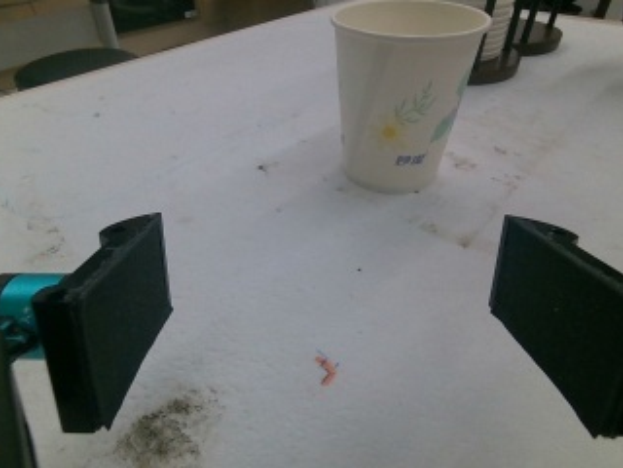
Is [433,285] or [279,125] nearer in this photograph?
[433,285]

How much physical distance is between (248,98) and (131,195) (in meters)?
0.15

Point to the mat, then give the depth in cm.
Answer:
(172,439), 12.5 cm

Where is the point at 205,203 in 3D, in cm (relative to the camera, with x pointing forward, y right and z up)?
(22.1, -5.6, 1.6)

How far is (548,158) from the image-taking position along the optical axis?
0.26 meters

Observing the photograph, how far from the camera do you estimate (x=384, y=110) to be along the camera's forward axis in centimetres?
20.2

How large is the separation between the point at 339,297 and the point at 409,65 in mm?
104

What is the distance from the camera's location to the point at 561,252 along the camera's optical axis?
8.3cm

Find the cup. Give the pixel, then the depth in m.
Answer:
[405,92], 0.194 m

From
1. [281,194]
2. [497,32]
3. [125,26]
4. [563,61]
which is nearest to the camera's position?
[281,194]

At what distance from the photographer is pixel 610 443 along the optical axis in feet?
0.42

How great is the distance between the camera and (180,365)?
0.475ft

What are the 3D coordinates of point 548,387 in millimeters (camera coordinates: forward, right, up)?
(141, 77, -50)

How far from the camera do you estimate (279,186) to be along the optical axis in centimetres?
23.5

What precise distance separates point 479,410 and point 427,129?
129mm

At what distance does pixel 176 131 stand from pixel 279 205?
0.12 metres

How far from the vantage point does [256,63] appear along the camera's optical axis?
0.40 m

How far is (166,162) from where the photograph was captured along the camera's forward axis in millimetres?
256

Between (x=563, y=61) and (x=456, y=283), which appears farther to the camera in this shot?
(x=563, y=61)
